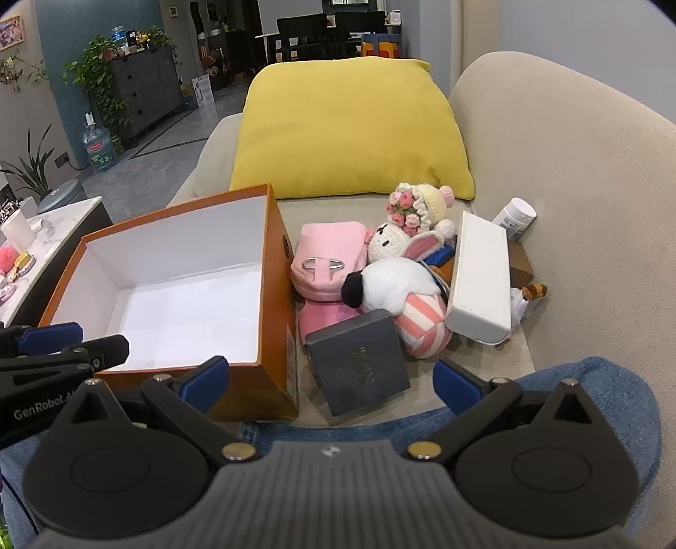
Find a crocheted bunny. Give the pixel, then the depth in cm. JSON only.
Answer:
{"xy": [416, 228], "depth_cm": 32.7}

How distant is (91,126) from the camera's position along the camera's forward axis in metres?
1.850

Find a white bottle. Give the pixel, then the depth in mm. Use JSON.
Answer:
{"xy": [516, 216], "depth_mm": 338}

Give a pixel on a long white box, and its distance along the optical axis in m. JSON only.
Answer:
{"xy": [480, 275], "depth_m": 0.262}

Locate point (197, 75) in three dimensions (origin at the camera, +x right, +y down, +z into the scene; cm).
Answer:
(-198.5, -294.6, 339.4)

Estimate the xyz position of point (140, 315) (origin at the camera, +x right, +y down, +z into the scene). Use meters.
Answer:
(-0.260, 0.037, 0.358)

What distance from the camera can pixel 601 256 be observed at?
23.0cm

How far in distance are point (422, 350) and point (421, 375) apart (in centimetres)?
4.6

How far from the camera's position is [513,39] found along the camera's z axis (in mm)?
631

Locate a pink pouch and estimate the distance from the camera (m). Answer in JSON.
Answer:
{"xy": [328, 260], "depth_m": 0.336}

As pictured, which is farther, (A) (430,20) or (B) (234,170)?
(A) (430,20)

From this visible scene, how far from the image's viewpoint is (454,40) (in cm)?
136.8

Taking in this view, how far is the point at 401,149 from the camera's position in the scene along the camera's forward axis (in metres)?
0.473

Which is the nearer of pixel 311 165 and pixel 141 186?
pixel 311 165

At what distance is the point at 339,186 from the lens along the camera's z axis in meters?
0.503

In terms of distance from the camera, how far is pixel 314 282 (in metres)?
0.321

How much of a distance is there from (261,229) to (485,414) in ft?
1.110

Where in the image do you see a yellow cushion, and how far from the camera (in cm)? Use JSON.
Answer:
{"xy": [351, 127], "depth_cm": 48.1}

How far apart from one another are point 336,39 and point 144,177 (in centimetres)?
188.3

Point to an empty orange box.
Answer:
(277, 296)

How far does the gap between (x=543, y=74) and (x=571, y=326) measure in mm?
414

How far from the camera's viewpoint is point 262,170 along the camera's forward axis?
504 mm

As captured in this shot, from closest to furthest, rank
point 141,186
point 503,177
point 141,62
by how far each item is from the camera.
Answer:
point 503,177
point 141,186
point 141,62
